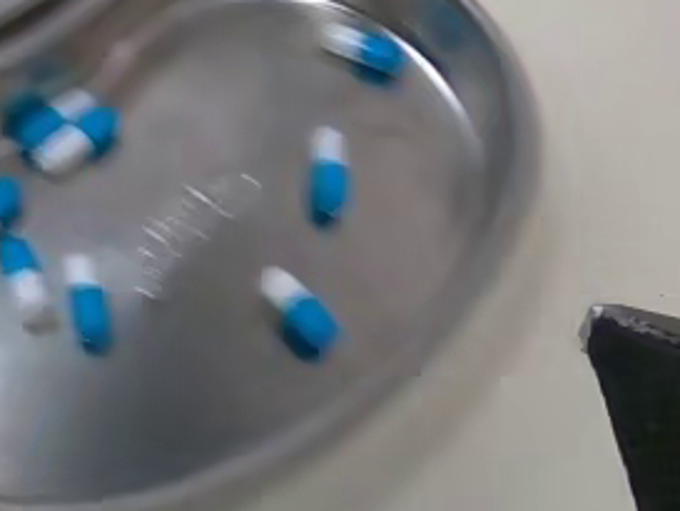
the surface at (48, 320) vs the surface at (130, 33) nearer:
surface at (48, 320)
the surface at (13, 507) depth (from camera) (meters):
0.15
3D distance between the surface at (377, 422) and the surface at (170, 148) (meters):
0.08
camera range to the surface at (75, 302) (meters):
0.19
the surface at (170, 148) depth (meters):
0.22
